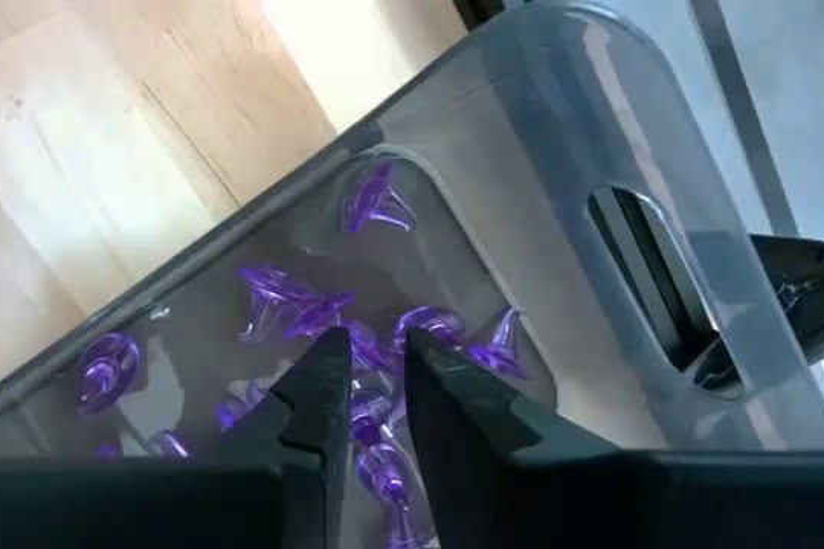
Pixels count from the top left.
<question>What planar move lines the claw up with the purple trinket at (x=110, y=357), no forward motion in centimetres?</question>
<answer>left 7.4, then down 1.4</answer>
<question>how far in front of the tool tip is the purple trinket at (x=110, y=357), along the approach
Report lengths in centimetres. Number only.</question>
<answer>2.4</answer>
